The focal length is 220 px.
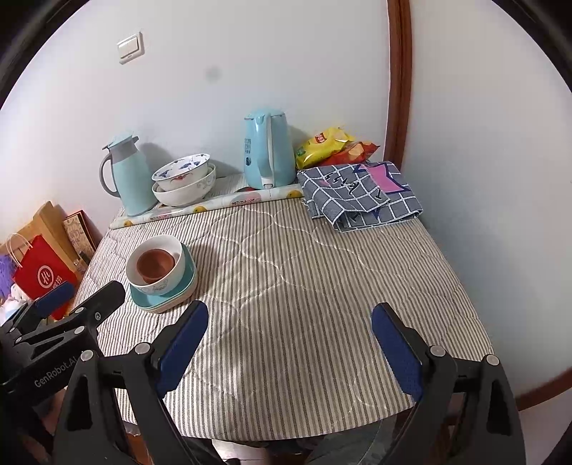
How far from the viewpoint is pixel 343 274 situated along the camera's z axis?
38.4 cm

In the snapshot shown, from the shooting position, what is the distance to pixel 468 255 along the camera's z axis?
422mm

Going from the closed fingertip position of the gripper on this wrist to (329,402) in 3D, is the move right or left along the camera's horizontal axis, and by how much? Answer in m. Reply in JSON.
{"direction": "right", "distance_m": 0.050}

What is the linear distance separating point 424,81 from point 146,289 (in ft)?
2.709

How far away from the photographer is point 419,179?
0.595 meters

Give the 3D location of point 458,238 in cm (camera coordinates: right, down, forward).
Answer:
(44.1, -1.4, 45.4)

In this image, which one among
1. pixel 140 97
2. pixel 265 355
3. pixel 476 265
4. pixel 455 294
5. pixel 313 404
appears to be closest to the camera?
pixel 313 404

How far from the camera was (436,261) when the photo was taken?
386 mm

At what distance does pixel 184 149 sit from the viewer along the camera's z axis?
1.956ft

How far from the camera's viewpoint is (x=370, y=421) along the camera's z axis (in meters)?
0.206

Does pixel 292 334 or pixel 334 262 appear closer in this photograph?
pixel 292 334

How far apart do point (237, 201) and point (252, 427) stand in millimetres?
480

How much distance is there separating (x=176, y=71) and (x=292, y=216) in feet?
1.832

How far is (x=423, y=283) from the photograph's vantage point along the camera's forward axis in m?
0.354

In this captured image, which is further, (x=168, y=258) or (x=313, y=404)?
(x=168, y=258)

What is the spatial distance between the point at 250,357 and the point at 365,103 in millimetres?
745

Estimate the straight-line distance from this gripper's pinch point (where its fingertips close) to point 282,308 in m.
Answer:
0.225

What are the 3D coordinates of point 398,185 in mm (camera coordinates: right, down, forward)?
(270, -145, 492)

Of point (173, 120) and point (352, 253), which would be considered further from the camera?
point (173, 120)

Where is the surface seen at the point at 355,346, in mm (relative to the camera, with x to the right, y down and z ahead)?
(95, 152, 289)

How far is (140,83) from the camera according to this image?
41.1 centimetres

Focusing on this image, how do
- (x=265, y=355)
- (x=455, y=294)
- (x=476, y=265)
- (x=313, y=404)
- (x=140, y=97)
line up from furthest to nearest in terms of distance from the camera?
1. (x=140, y=97)
2. (x=476, y=265)
3. (x=455, y=294)
4. (x=265, y=355)
5. (x=313, y=404)

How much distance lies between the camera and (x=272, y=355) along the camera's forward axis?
28.7 cm

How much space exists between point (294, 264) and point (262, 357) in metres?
0.180

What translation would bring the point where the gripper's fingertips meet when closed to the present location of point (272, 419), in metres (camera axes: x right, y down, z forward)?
(-0.024, 0.195, 0.091)

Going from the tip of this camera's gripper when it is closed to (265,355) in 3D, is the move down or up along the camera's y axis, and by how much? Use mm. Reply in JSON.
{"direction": "down", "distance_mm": 125}

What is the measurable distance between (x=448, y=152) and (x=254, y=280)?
1.858 feet
